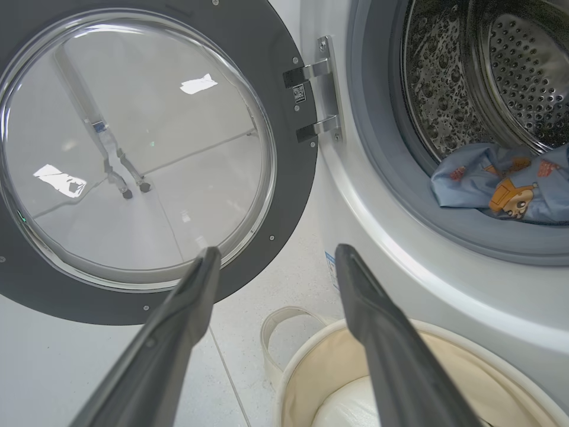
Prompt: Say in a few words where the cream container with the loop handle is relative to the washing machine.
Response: next to it, on the floor

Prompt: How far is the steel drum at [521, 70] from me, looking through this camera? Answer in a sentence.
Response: The estimated depth of the steel drum at [521, 70] from the camera is 485 mm.

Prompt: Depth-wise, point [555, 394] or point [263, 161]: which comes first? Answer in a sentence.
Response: Looking at point [555, 394] and point [263, 161], the camera sits closer to point [555, 394].

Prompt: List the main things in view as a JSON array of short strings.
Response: ["washing machine", "open round door", "metal drum", "patterned cloth", "cream basket", "gripper fingers", "tiled floor"]

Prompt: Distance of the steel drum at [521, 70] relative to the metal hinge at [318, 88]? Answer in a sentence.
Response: From the metal hinge at [318, 88] to the steel drum at [521, 70] it is 369 mm.

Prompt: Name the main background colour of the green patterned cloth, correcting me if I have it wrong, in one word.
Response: Blue

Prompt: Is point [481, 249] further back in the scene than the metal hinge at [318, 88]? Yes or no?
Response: No

